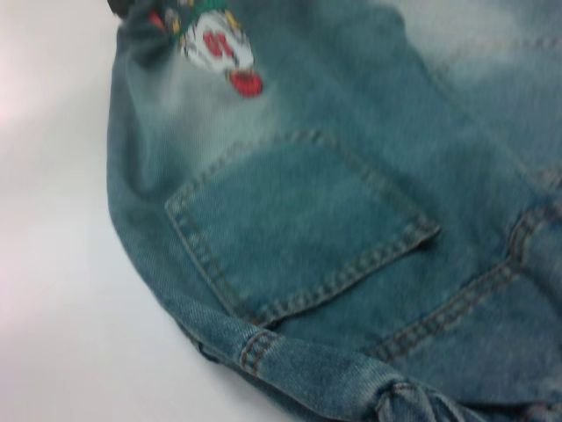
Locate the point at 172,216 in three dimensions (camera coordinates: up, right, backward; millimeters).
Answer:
(-3, -70, -324)

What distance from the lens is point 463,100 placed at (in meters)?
0.350

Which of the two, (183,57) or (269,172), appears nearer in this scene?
(269,172)

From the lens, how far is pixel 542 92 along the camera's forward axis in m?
0.342

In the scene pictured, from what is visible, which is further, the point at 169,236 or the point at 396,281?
the point at 169,236

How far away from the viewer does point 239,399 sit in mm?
245

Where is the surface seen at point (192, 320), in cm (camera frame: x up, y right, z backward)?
(-5.4, -4.7, -26.6)

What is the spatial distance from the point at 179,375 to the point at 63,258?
0.371ft

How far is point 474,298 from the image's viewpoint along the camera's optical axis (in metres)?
0.257

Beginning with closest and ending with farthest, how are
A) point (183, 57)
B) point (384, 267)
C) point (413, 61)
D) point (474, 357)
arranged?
1. point (474, 357)
2. point (384, 267)
3. point (413, 61)
4. point (183, 57)

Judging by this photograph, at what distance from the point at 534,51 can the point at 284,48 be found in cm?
17.8

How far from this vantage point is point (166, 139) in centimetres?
36.8

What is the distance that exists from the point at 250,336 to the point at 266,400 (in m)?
0.029

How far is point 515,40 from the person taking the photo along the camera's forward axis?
378mm

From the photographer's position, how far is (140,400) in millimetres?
253

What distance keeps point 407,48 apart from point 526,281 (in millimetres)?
187

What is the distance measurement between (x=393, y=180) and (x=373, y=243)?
4.7cm

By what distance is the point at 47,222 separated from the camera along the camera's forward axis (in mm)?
338

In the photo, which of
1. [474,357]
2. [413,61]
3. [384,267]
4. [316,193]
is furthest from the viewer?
[413,61]

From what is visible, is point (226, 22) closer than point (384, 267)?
No

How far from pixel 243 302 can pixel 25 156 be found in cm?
21.6

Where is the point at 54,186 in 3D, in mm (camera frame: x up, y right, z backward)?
(17, -156, -359)

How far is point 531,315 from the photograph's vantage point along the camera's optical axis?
24.8 cm
